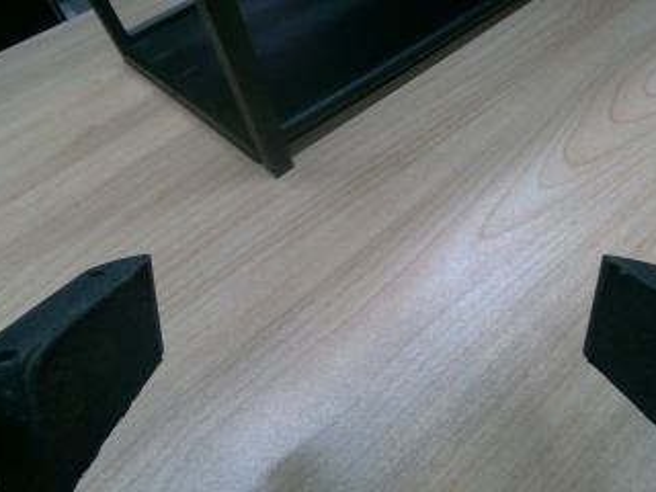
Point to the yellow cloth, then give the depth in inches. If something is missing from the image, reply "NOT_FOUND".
NOT_FOUND
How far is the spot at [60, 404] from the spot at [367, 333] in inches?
4.4
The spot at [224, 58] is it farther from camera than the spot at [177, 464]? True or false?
True
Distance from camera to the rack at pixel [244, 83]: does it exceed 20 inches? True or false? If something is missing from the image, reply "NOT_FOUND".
False
